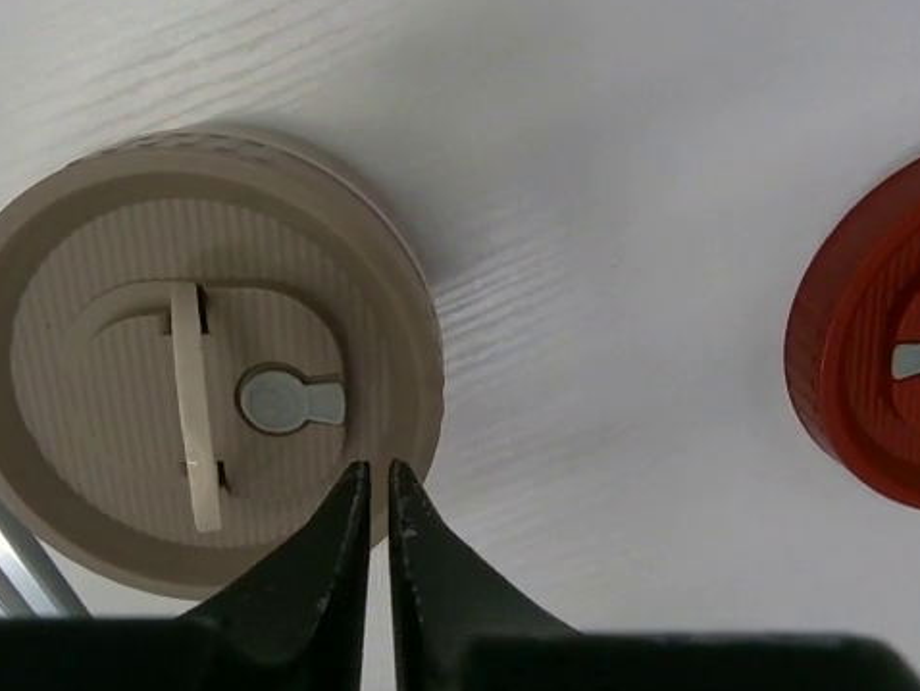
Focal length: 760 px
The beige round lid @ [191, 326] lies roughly 2 in from the fingertips.
